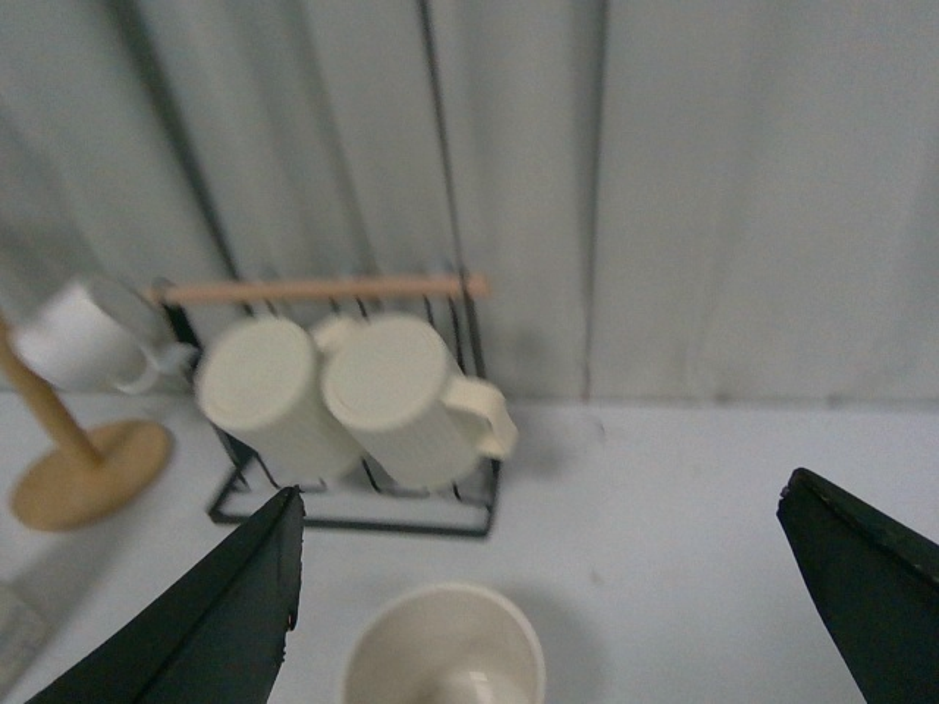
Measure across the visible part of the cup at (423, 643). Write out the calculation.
Physical span ≈ 8.4 cm
Opposite edges: (357, 643), (539, 643)
Span in the image = 539 - 357 = 182 px
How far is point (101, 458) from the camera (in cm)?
50.2
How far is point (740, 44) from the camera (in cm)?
30.7
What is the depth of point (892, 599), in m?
0.076
